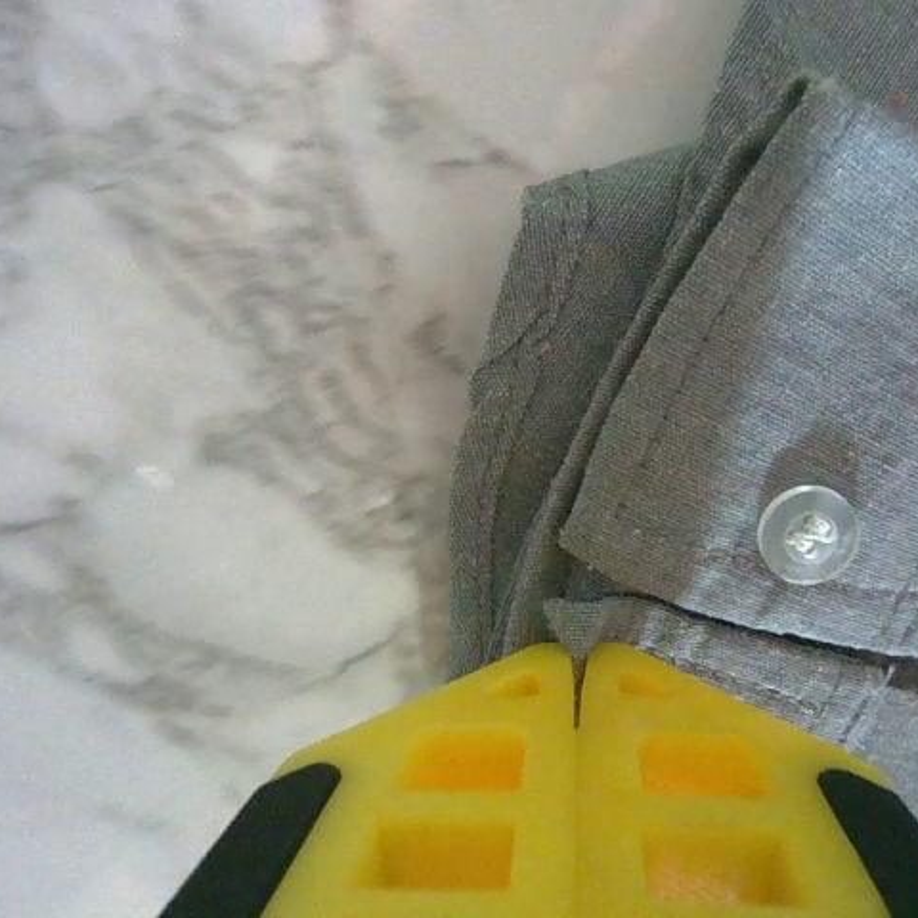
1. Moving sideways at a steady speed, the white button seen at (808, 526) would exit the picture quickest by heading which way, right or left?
right
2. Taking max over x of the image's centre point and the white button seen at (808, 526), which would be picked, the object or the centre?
the object
